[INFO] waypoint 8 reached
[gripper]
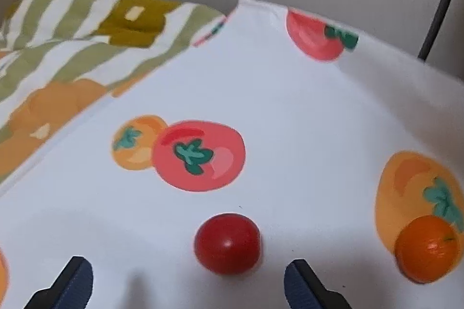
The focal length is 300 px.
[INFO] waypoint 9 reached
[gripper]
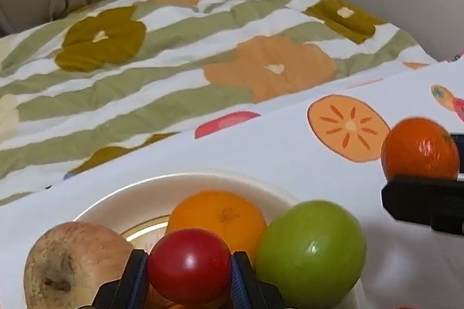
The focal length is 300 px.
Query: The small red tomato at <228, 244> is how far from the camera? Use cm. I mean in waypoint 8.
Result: 13.5
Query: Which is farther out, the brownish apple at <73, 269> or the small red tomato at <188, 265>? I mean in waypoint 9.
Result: brownish apple
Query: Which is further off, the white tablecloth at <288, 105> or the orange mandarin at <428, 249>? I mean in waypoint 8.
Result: white tablecloth
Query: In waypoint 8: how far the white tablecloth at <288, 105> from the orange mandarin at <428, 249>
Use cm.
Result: 14.0
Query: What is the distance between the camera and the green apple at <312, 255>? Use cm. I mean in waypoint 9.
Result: 11.3
